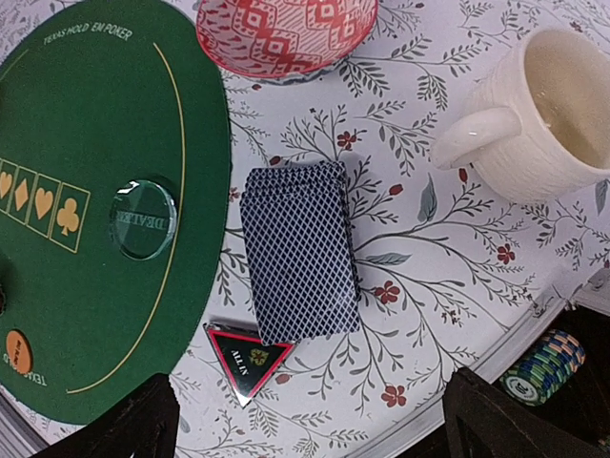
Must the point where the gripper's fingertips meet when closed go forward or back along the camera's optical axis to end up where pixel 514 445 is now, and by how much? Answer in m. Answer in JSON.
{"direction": "back", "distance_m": 0.039}

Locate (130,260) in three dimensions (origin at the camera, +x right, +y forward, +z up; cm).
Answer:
(-13.7, 22.7, -2.6)

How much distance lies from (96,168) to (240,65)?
5.99 inches

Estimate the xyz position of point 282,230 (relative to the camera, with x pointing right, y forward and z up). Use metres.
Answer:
(-0.014, 0.195, -0.002)

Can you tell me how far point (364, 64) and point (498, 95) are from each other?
108 mm

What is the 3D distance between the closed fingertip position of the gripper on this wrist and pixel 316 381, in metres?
0.126

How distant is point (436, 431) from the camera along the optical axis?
0.578 ft

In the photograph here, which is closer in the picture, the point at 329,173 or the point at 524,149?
the point at 524,149

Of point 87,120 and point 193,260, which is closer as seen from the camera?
point 193,260

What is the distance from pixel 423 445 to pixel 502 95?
221 mm

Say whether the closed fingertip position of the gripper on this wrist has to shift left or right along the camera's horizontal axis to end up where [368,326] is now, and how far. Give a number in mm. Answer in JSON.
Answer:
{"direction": "right", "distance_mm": 40}

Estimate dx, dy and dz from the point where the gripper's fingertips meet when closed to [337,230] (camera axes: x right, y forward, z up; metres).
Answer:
(0.017, 0.095, 0.050)

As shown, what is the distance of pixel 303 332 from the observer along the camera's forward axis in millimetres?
189

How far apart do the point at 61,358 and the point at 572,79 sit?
46.1 cm

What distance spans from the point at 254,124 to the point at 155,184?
8.6 centimetres

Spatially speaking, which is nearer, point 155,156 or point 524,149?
point 524,149

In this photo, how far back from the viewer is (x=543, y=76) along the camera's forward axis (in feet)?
0.506

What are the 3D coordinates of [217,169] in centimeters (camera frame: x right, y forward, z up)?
(-6.3, 22.3, 4.1)

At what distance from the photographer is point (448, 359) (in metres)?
0.198

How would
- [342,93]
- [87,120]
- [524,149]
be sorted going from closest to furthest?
[524,149]
[342,93]
[87,120]

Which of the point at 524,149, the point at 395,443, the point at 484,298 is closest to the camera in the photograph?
the point at 524,149

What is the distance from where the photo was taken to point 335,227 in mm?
189

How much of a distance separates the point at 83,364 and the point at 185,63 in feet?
0.912

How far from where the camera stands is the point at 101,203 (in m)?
0.234

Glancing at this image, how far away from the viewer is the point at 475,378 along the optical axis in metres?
0.080

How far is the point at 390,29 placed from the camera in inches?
8.58

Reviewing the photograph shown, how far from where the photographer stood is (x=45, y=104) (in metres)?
0.254
